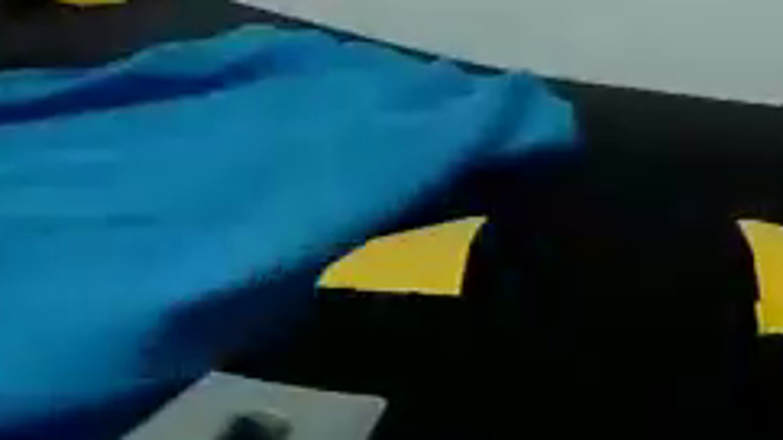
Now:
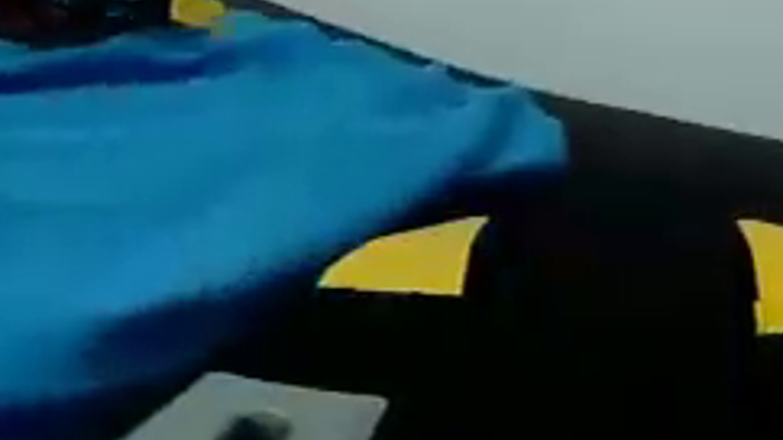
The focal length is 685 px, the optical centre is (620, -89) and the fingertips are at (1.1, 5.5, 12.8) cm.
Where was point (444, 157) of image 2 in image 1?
[452, 147]
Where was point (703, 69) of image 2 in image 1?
[702, 43]
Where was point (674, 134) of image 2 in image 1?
[680, 108]
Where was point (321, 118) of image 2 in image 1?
[333, 119]
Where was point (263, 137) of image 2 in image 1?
[276, 143]
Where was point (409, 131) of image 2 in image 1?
[419, 123]
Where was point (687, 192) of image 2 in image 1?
[691, 170]
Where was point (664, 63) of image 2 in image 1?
[665, 40]
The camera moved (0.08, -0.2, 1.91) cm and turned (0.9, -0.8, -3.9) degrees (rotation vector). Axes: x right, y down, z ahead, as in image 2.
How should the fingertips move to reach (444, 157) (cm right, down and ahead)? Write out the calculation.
Same point in image 1: (452, 147)
Lens distortion: too large to triangulate
Estimated depth ≈ 23.4 cm
Right of the camera ≈ -6.5 cm
Down from the camera ≈ 9.1 cm
From the fingertips = (right, down, depth) - fingertips = (-6.5, 9.1, 23.4) - (1.1, 5.5, 12.8) = (-7.6, 3.6, 10.6) cm
Between the fingers? no
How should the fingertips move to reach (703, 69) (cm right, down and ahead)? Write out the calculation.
Same point in image 1: (702, 43)
Lens distortion: too large to triangulate
Estimated depth ≈ 38.2 cm
Right of the camera ≈ 4.8 cm
Down from the camera ≈ 9.1 cm
From the fingertips = (right, down, depth) - fingertips = (4.8, 9.1, 38.2) - (1.1, 5.5, 12.8) = (3.7, 3.6, 25.4) cm
Between the fingers? no
